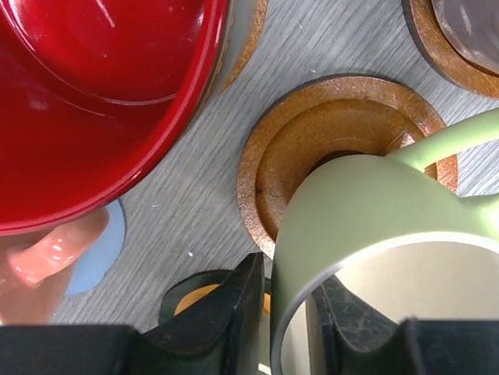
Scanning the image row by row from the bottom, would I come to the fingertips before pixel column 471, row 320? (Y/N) N
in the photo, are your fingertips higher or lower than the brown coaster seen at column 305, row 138 lower
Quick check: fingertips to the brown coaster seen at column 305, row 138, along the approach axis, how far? 2.6 inches
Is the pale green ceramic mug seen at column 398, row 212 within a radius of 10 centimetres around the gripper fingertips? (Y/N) Y
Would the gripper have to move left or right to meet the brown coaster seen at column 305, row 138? right
